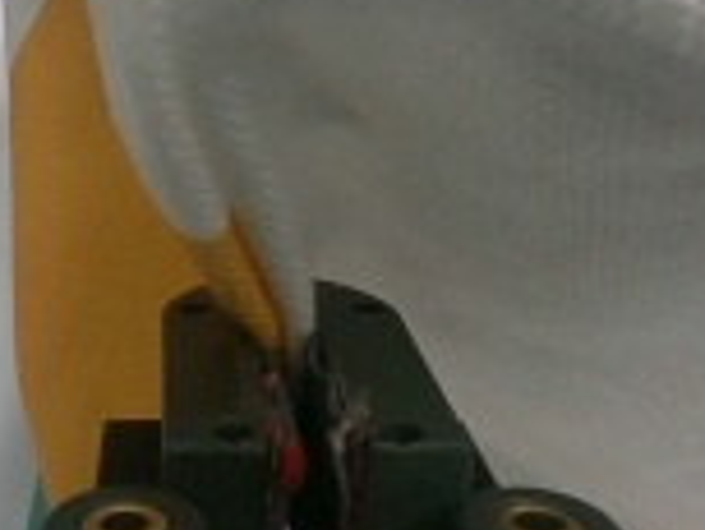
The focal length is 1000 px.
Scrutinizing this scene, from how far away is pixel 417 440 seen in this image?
82 millimetres

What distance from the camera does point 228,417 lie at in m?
0.085

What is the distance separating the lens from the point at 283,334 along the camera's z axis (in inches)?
4.08

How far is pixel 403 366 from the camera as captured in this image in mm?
94

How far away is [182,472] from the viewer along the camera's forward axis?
8.0cm
